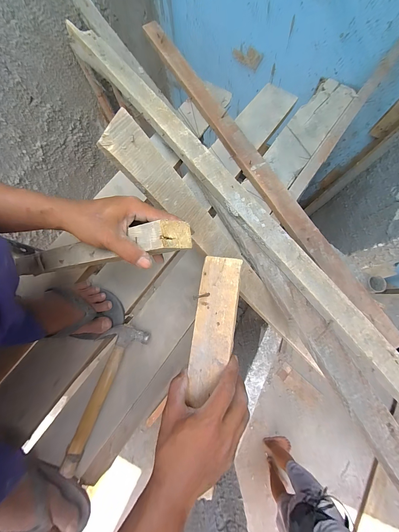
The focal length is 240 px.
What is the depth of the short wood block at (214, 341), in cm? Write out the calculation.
Edge pixels: (221, 257), (200, 407)
True span across the view: about 21.9 cm
Span in the image = sqrt((221 - 200)^2 + (407 - 257)^2) = 151 px
Distance from the camera = focal length * true span / span in the image = 240 * 21.9 / 151 = 34.8 cm
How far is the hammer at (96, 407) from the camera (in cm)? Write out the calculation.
Edge pixels: (138, 328), (59, 472)
True span across the view: about 31.3 cm
Span in the image = sqrt((138 - 59)^2 + (472 - 328)^2) = 164 px
Distance from the camera = focal length * true span / span in the image = 240 * 31.3 / 164 = 45.8 cm
